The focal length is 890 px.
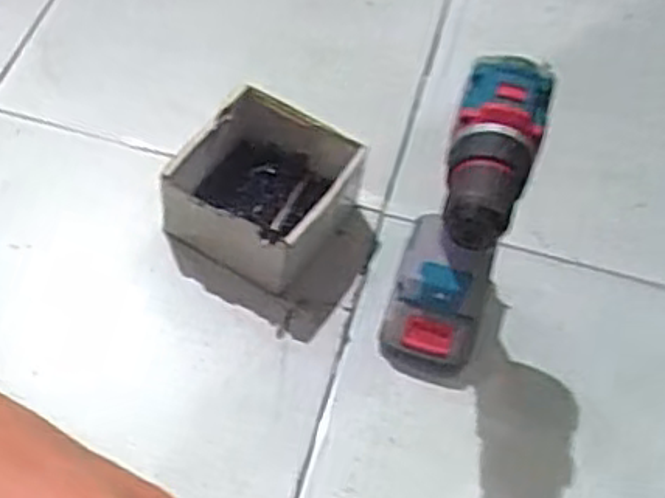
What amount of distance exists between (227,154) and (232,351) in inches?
7.21

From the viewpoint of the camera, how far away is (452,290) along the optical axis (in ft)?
2.331

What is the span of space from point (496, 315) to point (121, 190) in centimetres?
35.0

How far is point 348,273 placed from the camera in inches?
30.28

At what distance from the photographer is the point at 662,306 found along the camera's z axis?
0.800 m

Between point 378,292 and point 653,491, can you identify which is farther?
point 378,292

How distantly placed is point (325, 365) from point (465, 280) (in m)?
0.129

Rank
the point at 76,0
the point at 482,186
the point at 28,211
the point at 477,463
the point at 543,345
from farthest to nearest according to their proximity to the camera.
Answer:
the point at 76,0, the point at 28,211, the point at 543,345, the point at 477,463, the point at 482,186

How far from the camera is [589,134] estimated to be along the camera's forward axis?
2.801ft

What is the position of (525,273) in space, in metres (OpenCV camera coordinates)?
(0.166, 0.023, 0.801)

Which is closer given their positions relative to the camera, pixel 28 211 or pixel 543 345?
pixel 543 345

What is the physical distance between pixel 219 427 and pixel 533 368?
26.1cm

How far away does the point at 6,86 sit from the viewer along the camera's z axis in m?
0.874

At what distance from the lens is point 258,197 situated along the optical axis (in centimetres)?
79.5

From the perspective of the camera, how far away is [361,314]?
750 mm

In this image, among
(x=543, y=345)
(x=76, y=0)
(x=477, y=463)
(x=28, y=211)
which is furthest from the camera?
(x=76, y=0)

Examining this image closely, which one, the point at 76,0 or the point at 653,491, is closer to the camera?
the point at 653,491

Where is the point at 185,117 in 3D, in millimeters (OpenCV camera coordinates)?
(-142, -127, 855)

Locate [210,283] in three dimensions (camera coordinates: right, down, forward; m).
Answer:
(-0.105, 0.029, 0.756)

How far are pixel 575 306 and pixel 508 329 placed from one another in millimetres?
71

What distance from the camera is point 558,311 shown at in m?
0.789

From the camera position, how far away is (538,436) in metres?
0.709

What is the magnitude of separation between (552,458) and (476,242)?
0.232 meters
